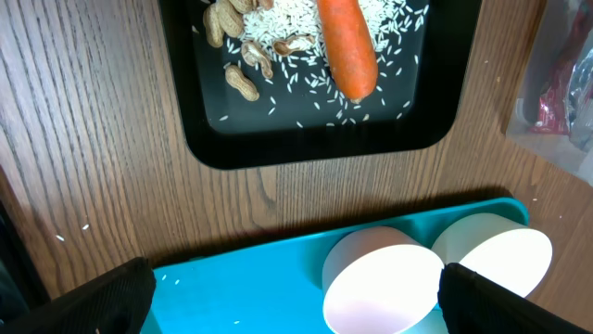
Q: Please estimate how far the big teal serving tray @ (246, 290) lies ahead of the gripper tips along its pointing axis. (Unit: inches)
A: 5.7
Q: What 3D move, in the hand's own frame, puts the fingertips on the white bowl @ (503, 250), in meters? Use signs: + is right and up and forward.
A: [0.195, -0.121, 0.149]
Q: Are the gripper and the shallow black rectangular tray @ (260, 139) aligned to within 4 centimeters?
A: yep
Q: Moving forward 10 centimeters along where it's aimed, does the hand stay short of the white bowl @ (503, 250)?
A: yep
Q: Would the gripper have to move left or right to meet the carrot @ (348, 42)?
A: right
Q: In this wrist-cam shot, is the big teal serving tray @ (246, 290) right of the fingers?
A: nope
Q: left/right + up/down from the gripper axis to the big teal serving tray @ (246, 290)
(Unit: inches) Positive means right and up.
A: [-2.0, -6.7]
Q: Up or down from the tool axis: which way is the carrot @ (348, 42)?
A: up
